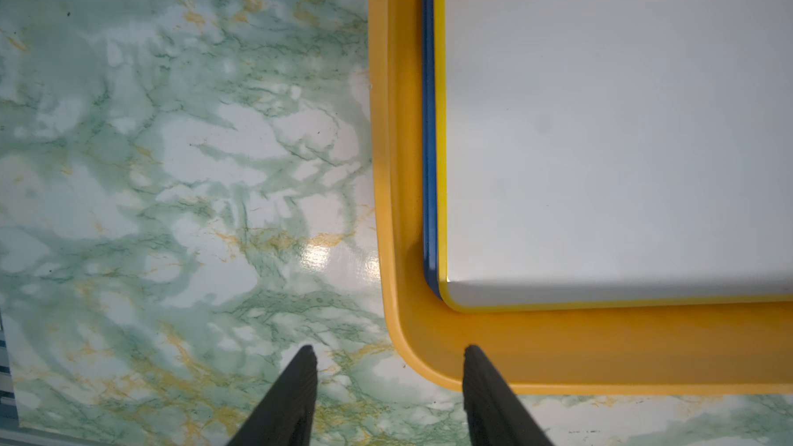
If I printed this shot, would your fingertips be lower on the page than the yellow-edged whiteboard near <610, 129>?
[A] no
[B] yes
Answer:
[B]
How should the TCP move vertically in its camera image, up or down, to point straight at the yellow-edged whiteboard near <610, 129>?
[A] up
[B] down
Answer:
[A]
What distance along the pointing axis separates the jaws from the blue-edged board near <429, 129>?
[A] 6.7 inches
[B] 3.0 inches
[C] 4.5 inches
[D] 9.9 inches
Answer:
[C]
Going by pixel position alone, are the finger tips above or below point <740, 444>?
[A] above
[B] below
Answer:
[A]
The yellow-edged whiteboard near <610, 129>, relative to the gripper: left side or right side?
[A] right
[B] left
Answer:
[A]
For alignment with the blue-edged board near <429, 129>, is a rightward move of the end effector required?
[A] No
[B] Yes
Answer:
[B]
